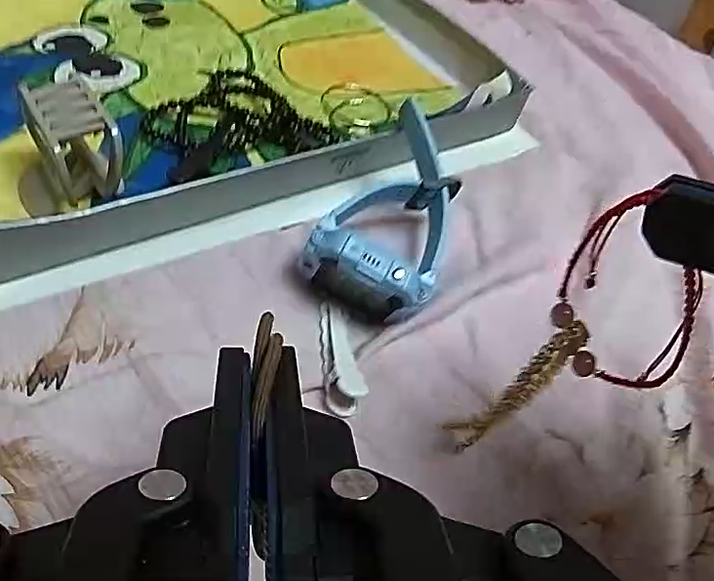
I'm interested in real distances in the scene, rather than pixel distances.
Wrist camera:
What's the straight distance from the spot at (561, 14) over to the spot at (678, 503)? Approximately 18.8 inches
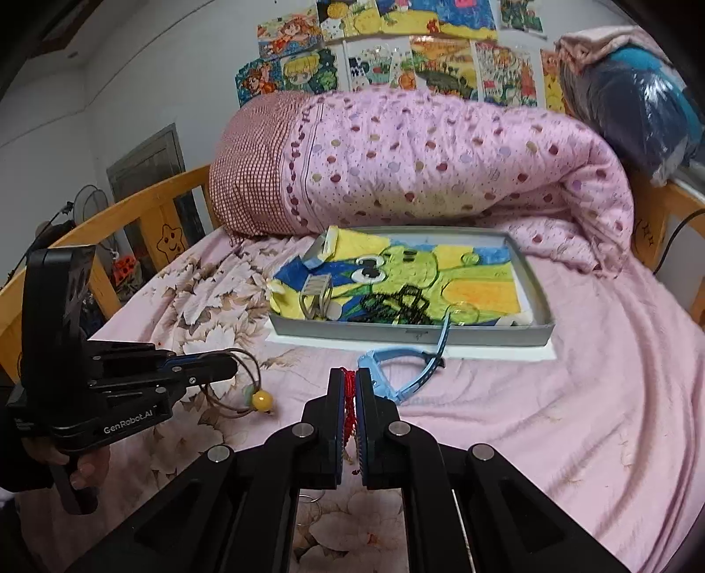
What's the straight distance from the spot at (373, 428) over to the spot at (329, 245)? Approximately 16.8 inches
